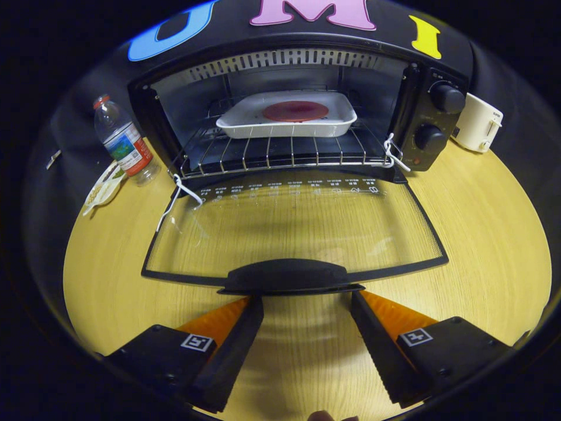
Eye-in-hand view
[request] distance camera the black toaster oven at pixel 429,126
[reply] 137 millimetres.
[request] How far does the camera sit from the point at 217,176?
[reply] 228 millimetres.
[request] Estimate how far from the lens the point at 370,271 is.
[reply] 152 millimetres.
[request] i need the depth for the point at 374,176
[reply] 215 millimetres.
